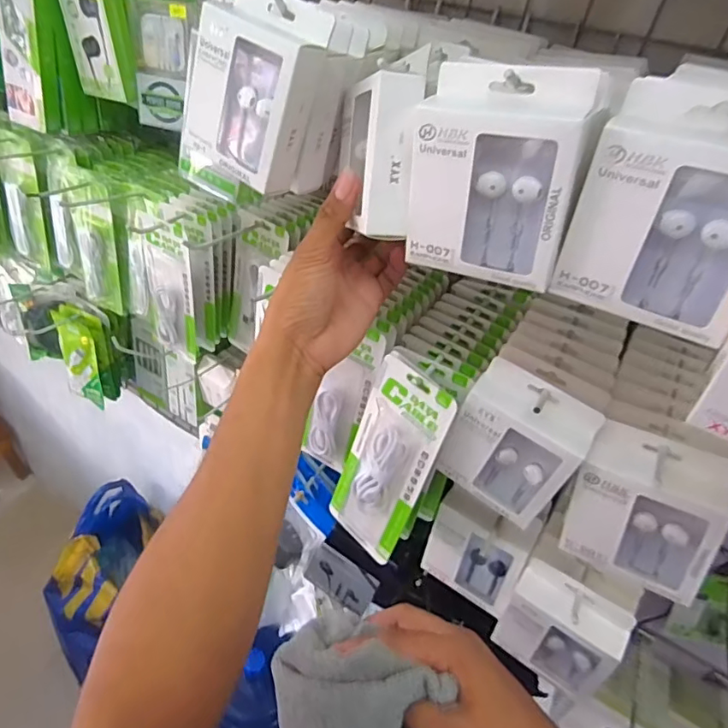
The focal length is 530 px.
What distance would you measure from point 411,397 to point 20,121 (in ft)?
2.10

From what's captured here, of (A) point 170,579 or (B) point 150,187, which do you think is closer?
(A) point 170,579

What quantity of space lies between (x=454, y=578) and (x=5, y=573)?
6.431ft

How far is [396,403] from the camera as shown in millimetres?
474

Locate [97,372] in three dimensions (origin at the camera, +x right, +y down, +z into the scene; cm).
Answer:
(-46.4, 1.3, 88.0)

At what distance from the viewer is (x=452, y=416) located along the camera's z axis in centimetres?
44.2

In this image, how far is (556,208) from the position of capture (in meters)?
0.30

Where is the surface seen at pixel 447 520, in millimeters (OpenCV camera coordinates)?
(82, 156, 567)

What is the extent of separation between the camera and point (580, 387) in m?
0.45

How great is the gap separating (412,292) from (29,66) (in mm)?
574

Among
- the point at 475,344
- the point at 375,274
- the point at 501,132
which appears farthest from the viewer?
the point at 475,344

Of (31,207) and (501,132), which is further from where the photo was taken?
(31,207)

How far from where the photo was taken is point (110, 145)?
2.339 ft

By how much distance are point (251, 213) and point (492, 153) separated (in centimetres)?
34.0

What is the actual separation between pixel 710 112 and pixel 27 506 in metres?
2.37

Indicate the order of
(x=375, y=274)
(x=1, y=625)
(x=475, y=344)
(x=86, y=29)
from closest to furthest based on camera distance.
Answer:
(x=375, y=274), (x=475, y=344), (x=86, y=29), (x=1, y=625)

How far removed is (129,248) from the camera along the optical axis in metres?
0.68

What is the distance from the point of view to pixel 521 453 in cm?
44.8

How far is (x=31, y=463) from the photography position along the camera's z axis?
76.88 inches

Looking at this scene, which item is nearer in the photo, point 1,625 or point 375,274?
point 375,274

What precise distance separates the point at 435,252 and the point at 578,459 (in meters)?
0.19

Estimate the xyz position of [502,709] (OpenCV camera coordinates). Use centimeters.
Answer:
(8.5, 21.6, 36.7)

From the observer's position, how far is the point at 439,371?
0.47 m
